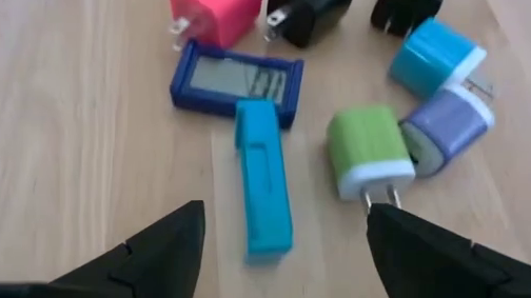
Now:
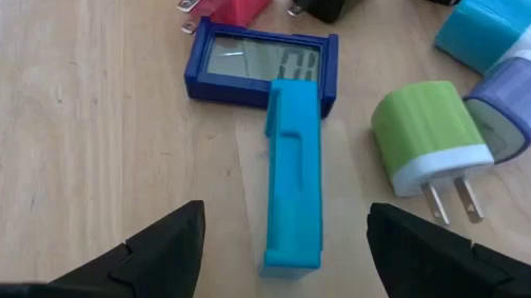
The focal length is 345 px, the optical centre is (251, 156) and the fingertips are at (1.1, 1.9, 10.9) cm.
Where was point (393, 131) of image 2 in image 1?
[338, 144]
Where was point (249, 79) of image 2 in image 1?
[225, 94]
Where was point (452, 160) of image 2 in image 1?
[383, 171]
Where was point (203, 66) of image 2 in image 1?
[187, 82]
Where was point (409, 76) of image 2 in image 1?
[365, 96]
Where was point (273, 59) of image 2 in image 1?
[247, 78]
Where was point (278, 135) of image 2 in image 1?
[247, 145]
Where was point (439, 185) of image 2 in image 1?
[375, 192]
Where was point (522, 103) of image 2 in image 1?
[444, 129]
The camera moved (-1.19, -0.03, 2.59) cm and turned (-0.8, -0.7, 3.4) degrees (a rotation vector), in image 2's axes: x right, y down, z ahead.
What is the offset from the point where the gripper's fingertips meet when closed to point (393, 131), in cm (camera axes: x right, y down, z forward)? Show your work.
Same point in image 1: (338, 144)
Lens distortion: small
Corrected for the turn = (338, 144) rotated by (0.8, 0.7, -3.4) degrees = (342, 134)
Disparity in x = 342 - 393 = -51 px
Pixels from centre = 342 - 251 = 91 px
Depth = (focal length × move right - pixels from centre × move ahead) / disparity = (345 × (-1.19) - 91 × 2.59) / (-51) = (-410.55 - 235.69) / (-51) = -646.24 / (-51) = 12.7 cm
Right of the camera = (x - centre x) × depth / focal length = (393 - 251) × 12.7 / 345 = 5.2 cm
Down from the camera = (y - centre y) × depth / focal length = (131 - 156) × 12.7 / 345 = -0.9 cm
Offset = (right, down, depth) - fingertips = (5.2, -0.9, 12.7) - (1.1, 1.9, 10.9) = (4.1, -2.8, 1.8) cm
Between the fingers? no
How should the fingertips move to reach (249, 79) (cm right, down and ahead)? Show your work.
Same point in image 1: (225, 94)
Lens distortion: small
Corrected for the turn = (225, 94) rotated by (0.8, 0.7, -3.4) degrees = (225, 91)
Disparity in x = 225 - 249 = -24 px
Pixels from centre = 225 - 251 = -26 px
Depth = (focal length × move right - pixels from centre × move ahead) / disparity = (345 × (-1.19) - (-26) × 2.59) / (-24) = (-410.55 - (-67.34)) / (-24) = -343.21 / (-24) = 14.3 cm
Right of the camera = (x - centre x) × depth / focal length = (249 - 251) × 14.3 / 345 = -0.1 cm
Down from the camera = (y - centre y) × depth / focal length = (79 - 156) × 14.3 / 345 = -3.2 cm
Offset = (right, down, depth) - fingertips = (-0.1, -3.2, 14.3) - (1.1, 1.9, 10.9) = (-1.2, -5.1, 3.4) cm
Between the fingers? no
